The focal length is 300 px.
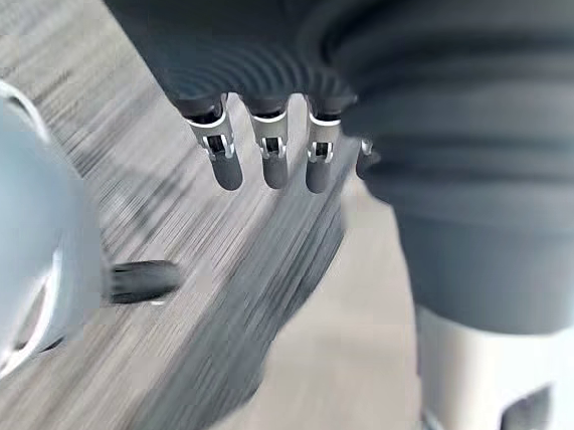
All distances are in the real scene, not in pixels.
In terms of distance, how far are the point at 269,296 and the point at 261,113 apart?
46.6 cm

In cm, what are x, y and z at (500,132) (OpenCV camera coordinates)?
(3.1, -1.2, 4.5)

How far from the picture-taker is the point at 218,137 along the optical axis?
5.62 inches

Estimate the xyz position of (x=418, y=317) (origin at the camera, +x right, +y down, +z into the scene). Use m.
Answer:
(0.029, 0.022, 0.066)

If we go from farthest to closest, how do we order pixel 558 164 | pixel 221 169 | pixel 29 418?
1. pixel 29 418
2. pixel 221 169
3. pixel 558 164

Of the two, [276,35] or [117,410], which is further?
[117,410]

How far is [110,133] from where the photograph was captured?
53.0 cm

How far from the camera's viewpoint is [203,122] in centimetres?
12.9

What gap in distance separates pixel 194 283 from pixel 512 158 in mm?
528

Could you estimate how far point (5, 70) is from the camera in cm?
50.3

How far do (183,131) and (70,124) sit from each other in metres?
0.18

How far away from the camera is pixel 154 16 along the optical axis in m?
0.06

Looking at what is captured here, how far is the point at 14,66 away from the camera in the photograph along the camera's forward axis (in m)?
0.51

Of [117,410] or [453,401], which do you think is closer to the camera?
[453,401]

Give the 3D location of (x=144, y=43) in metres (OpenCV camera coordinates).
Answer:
(-0.033, -0.040, 0.072)

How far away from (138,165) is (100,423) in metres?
0.41

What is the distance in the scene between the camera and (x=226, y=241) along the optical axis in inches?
21.86

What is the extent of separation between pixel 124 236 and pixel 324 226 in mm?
370

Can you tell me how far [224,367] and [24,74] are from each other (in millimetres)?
597

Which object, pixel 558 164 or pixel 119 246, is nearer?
pixel 558 164

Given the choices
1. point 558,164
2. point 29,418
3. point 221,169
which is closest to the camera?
point 558,164

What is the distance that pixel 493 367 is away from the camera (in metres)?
0.06

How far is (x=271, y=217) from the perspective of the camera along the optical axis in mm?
598
